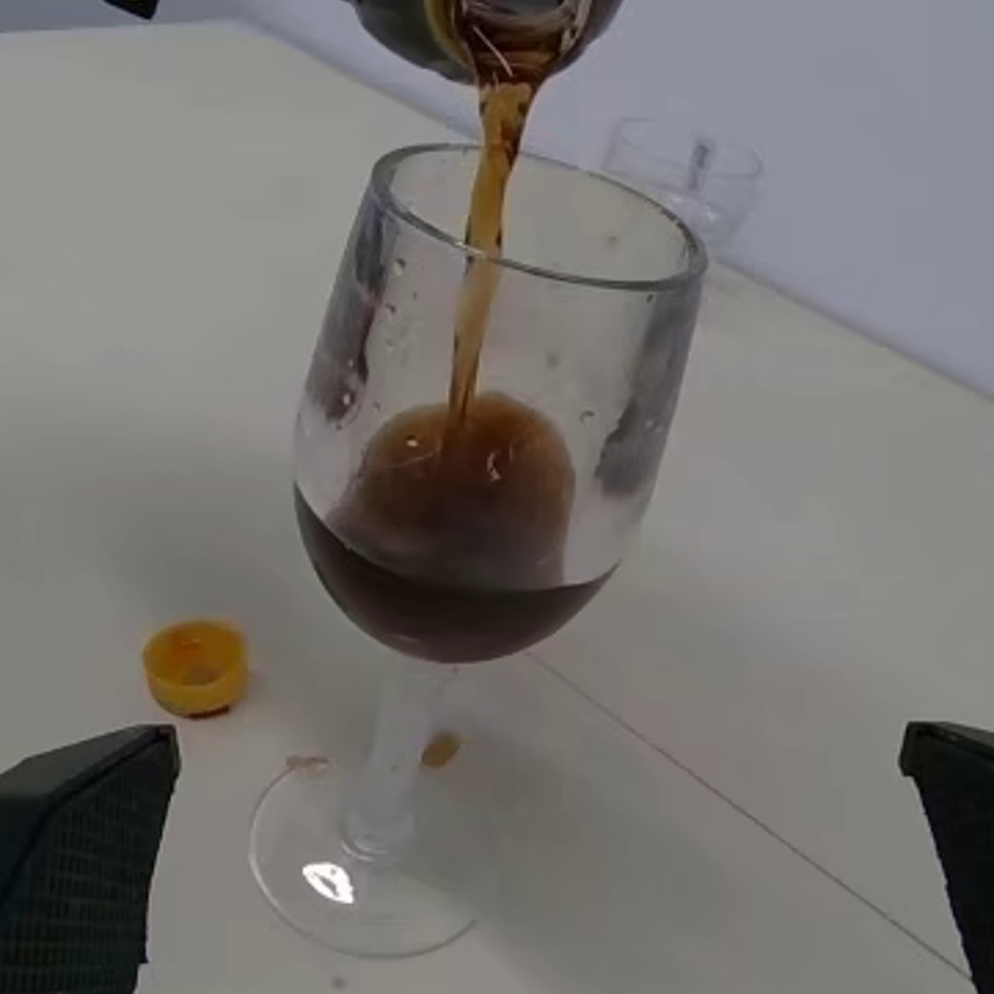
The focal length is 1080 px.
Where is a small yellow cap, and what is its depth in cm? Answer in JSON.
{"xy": [199, 662], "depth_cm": 31.8}
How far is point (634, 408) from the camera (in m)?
0.182
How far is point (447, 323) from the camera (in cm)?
16.9
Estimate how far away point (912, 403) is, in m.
0.588
